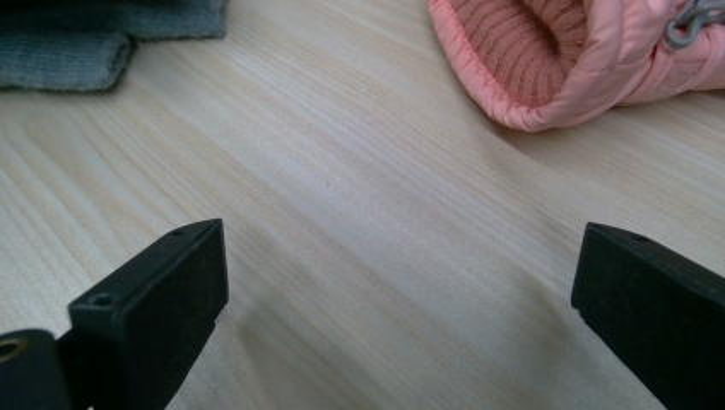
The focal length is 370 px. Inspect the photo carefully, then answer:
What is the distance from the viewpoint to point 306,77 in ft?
0.471

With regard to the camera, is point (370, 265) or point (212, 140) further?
point (212, 140)

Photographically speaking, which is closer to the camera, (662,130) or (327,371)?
(327,371)

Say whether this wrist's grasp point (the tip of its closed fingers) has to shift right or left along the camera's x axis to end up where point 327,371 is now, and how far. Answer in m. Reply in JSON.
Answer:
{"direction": "left", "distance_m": 0.018}

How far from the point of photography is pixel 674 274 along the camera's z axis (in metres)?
0.061

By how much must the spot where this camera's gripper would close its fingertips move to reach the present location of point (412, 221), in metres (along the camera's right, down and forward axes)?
(0.007, -0.001, 0.004)

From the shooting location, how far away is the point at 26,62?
0.135 m

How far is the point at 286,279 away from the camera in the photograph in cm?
10.9

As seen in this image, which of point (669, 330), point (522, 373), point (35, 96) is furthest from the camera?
point (35, 96)

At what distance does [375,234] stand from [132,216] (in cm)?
7.8

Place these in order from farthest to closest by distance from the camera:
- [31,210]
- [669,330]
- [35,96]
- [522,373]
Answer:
1. [35,96]
2. [31,210]
3. [522,373]
4. [669,330]

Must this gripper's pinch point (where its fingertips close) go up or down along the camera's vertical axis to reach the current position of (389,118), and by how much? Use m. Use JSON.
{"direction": "up", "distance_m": 0.038}

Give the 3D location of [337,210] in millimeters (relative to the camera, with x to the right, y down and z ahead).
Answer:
(-8, 2, 118)

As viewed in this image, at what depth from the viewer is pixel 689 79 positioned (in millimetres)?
114

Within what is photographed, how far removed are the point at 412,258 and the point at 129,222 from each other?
9.0 centimetres

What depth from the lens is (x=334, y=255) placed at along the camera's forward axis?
11.2 cm

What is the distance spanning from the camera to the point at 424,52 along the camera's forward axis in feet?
0.489

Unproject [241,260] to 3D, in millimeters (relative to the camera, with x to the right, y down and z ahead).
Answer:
(-36, 17, 111)

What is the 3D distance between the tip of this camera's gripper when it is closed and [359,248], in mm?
12

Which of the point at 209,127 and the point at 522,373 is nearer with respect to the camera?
the point at 522,373

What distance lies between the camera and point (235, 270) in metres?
0.110

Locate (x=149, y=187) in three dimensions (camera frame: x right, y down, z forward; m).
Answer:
(-0.070, -0.006, 0.123)

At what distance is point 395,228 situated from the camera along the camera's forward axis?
116 mm

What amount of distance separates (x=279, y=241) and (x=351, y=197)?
0.027m

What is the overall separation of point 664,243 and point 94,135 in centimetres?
19.3

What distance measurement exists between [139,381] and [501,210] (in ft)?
0.336

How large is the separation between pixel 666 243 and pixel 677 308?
66mm
